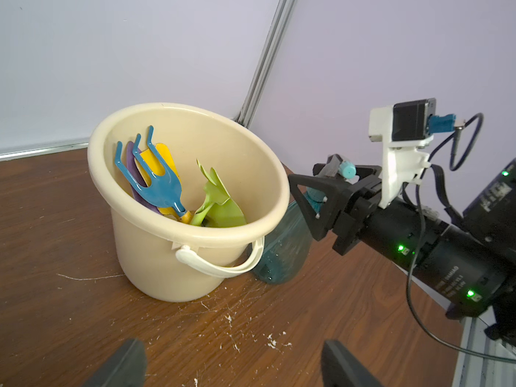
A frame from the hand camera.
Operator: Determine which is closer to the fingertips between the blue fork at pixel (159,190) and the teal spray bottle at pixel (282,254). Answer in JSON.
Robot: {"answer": "blue fork"}
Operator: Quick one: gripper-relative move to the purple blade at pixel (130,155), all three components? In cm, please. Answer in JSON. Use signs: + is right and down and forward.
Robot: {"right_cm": -11.3, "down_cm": -0.4, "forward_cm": 21.2}
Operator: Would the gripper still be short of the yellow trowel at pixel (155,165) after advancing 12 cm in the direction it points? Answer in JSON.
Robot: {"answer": true}
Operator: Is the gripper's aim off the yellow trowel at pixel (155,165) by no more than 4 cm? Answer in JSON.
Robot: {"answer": false}
